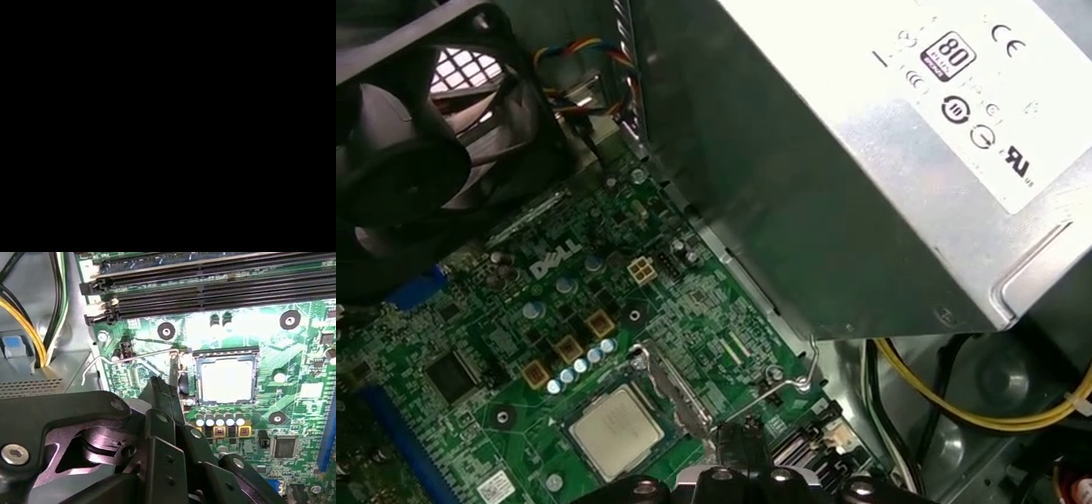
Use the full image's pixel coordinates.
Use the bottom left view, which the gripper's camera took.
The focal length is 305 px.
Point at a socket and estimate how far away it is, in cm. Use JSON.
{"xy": [200, 360], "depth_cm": 20.2}
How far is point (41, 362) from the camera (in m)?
0.212
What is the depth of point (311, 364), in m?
0.196
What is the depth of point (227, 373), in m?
0.203
